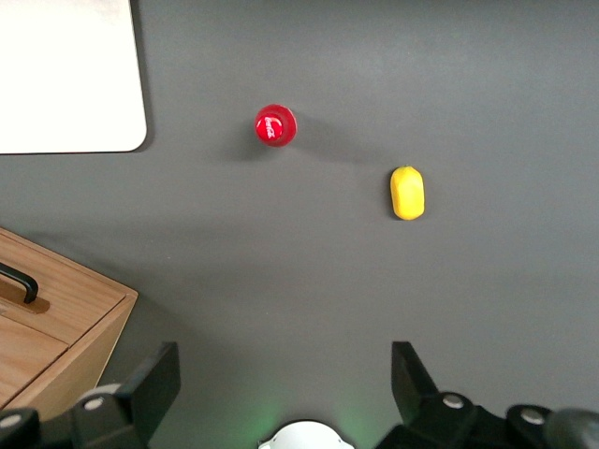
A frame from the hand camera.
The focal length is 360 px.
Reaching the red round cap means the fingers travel 2.0 centimetres to the left, 12.6 centimetres up and 22.7 centimetres forward.
